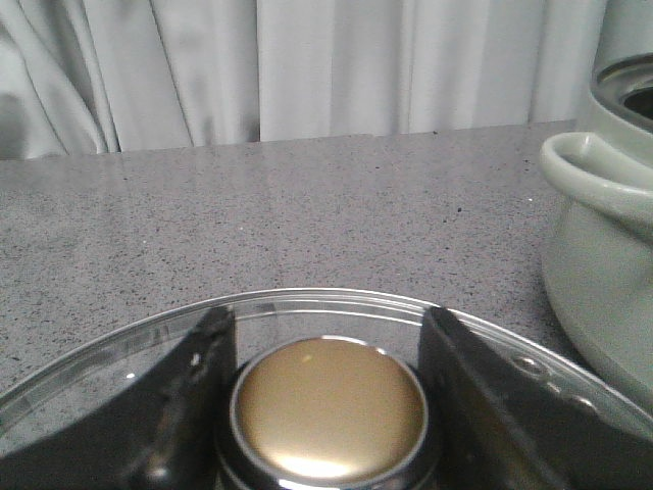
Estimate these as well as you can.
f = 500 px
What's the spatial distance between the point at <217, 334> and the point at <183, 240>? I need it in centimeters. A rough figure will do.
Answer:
A straight line from the point at <217, 334> to the point at <183, 240> would be 31 centimeters long.
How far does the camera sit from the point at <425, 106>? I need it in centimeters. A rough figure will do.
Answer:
From the lens, the point at <425, 106> is about 59 centimeters away.
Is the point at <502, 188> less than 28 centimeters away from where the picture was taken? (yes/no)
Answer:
no
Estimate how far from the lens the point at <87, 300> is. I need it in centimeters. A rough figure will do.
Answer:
Along the camera's viewing axis, the point at <87, 300> is 33 centimeters out.
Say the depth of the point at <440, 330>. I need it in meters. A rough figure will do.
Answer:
The point at <440, 330> sits 0.09 meters from the camera.
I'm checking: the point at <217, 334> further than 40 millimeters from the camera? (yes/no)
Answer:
yes
